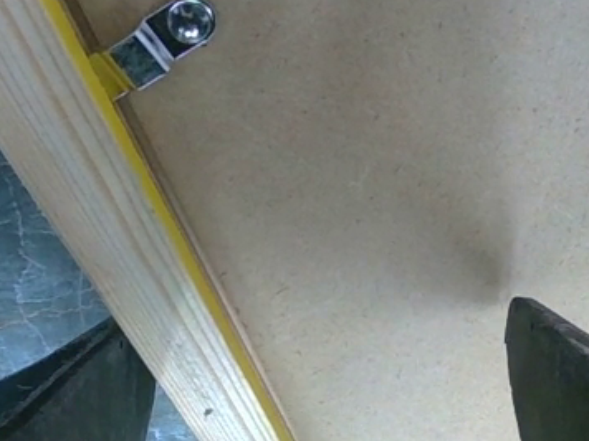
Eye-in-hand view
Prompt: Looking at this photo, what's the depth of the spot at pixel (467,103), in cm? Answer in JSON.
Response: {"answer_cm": 12.3}

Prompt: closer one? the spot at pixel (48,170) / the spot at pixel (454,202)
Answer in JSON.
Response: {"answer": "spot at pixel (48,170)"}

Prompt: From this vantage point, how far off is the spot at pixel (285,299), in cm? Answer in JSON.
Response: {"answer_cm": 14.4}

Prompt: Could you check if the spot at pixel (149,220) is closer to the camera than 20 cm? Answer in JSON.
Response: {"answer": true}

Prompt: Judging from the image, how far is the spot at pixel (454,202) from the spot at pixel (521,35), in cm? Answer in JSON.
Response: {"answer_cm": 3.4}

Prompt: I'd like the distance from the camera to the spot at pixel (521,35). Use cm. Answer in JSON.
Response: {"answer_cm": 11.6}

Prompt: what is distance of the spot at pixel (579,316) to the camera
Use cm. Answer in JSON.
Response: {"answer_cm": 16.2}

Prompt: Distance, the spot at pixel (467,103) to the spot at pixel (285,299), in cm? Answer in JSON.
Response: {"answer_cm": 5.3}

